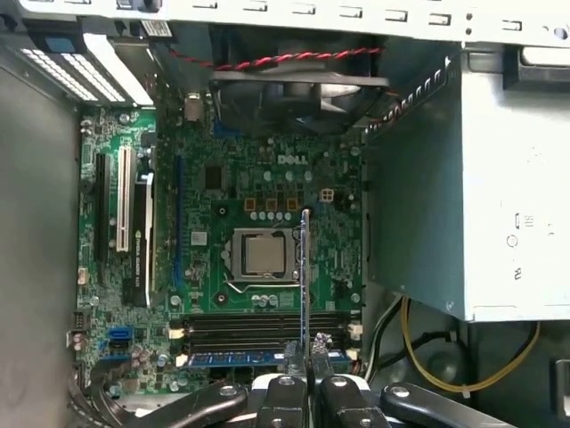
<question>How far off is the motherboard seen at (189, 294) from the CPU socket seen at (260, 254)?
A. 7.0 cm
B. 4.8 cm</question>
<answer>A</answer>
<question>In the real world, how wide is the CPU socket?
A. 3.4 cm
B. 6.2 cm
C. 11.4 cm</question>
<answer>B</answer>
